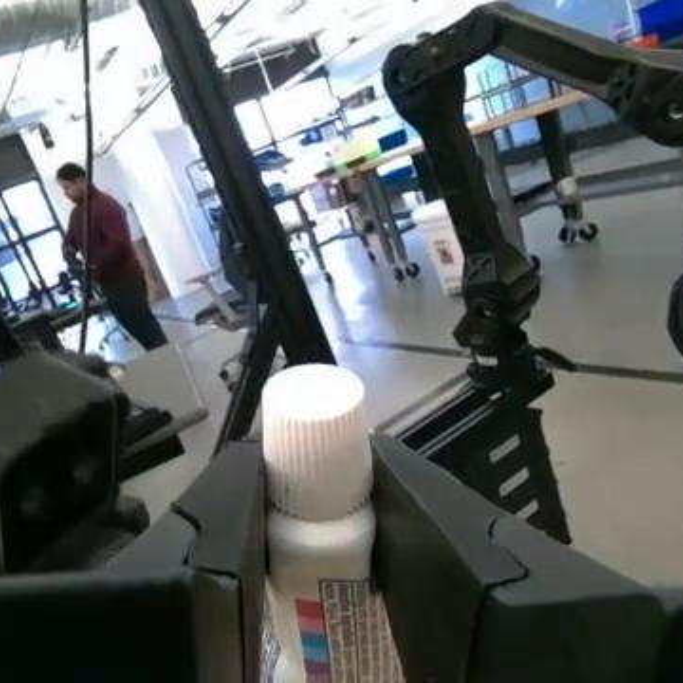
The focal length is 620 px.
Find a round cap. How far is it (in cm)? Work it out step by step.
Pixel: (313, 399)
Opposite edges: (308, 364), (323, 521)
Span in pixels = √((323 - 308)² + (521 - 364)²) = 158 px
Actual span ≈ 2.5 cm
Depth = focal length · actual span / span in pixels = 620 · 2.5 / 158 = 9.8 cm
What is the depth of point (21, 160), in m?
5.028
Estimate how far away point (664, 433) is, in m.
1.897
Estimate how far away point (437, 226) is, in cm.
377.1
